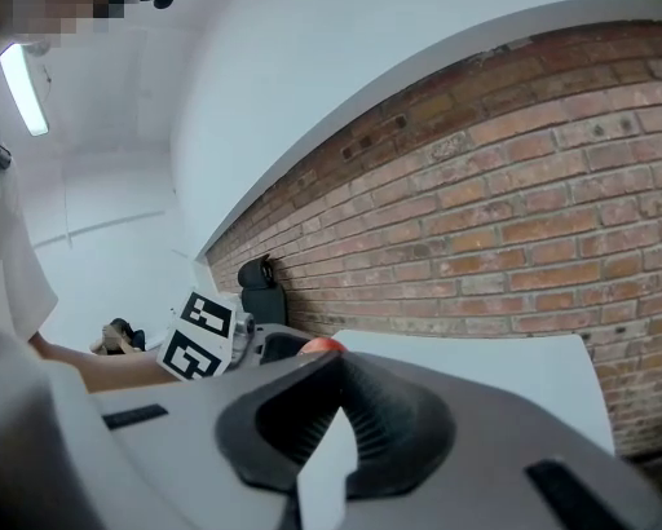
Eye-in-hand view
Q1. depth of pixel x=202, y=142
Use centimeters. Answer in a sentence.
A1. The estimated depth of pixel x=202, y=142 from the camera is 104.9 centimetres.

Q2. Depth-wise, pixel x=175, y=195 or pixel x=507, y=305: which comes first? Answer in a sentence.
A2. Between pixel x=175, y=195 and pixel x=507, y=305, the one closer to the camera is pixel x=507, y=305.

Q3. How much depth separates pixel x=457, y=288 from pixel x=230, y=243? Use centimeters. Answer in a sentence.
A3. Along the optical axis, pixel x=230, y=243 is offset behind pixel x=457, y=288 by 101.8 centimetres.

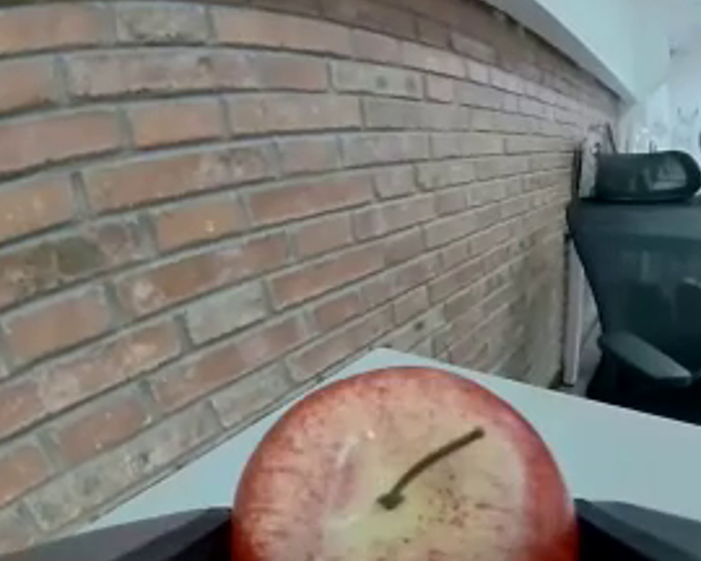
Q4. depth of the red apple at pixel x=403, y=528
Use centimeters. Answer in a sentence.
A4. The estimated depth of the red apple at pixel x=403, y=528 from the camera is 5.8 centimetres.

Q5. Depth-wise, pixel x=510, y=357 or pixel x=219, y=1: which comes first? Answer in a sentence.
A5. Between pixel x=510, y=357 and pixel x=219, y=1, the one closer to the camera is pixel x=219, y=1.

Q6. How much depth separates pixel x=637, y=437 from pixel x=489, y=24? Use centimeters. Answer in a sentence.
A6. Along the optical axis, pixel x=489, y=24 is offset behind pixel x=637, y=437 by 53.5 centimetres.

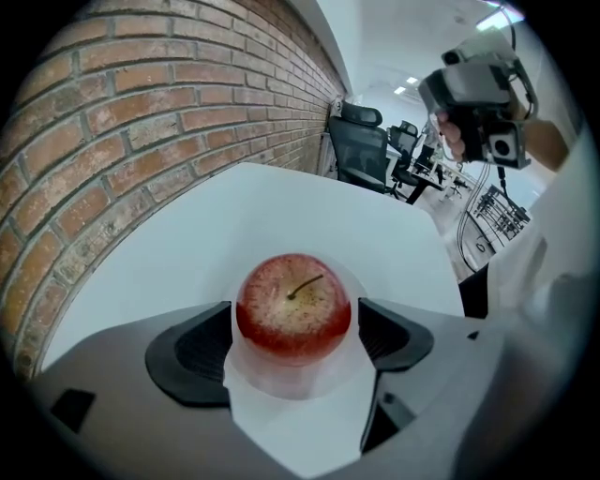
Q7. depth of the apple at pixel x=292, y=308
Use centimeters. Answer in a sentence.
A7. The estimated depth of the apple at pixel x=292, y=308 from the camera is 6.1 centimetres.

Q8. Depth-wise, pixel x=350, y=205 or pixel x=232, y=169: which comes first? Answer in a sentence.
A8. Between pixel x=350, y=205 and pixel x=232, y=169, the one closer to the camera is pixel x=350, y=205.

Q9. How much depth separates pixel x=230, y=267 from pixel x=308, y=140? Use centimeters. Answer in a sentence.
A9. Along the optical axis, pixel x=308, y=140 is offset behind pixel x=230, y=267 by 77.4 centimetres.

